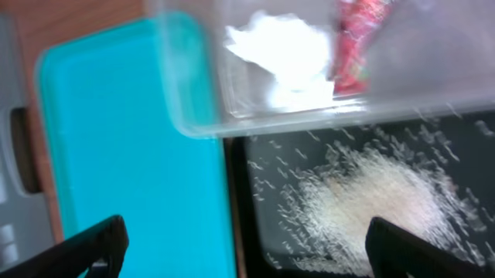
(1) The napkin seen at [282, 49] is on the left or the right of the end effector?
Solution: right
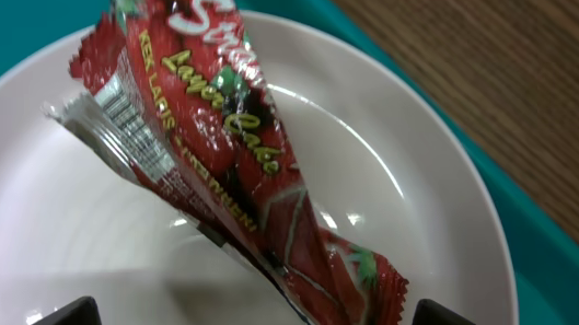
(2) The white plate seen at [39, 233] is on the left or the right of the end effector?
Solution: left
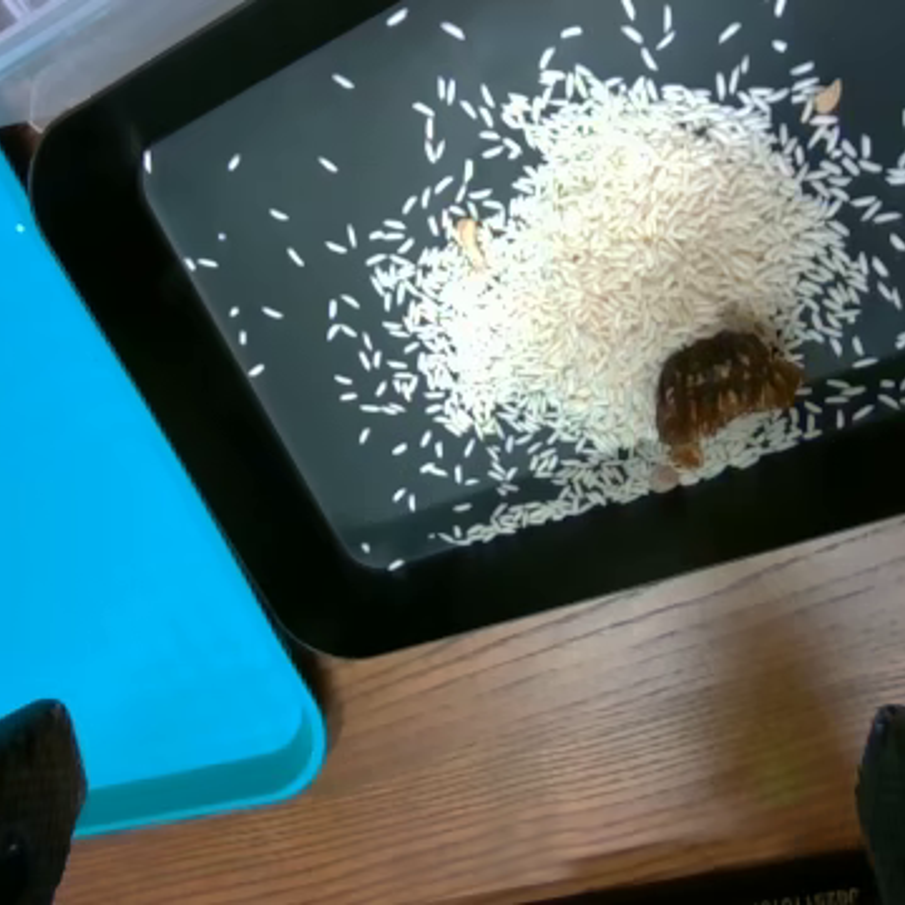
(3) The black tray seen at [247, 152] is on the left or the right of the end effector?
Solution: left
